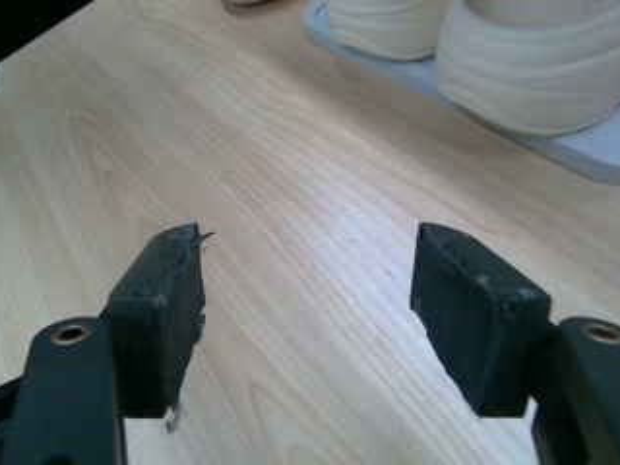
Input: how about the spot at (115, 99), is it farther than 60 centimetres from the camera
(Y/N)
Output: N
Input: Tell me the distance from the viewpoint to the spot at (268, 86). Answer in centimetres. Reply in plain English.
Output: Relative to the camera, the spot at (268, 86) sits at a depth of 29.1 centimetres.
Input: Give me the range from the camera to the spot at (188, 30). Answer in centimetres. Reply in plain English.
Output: The depth of the spot at (188, 30) is 35.6 centimetres.
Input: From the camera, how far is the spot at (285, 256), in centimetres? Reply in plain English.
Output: The camera is separated from the spot at (285, 256) by 21.6 centimetres.
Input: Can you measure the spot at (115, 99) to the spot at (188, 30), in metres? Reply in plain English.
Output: The Euclidean distance from the spot at (115, 99) to the spot at (188, 30) measures 0.091 metres.
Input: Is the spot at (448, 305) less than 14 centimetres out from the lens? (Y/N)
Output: Y
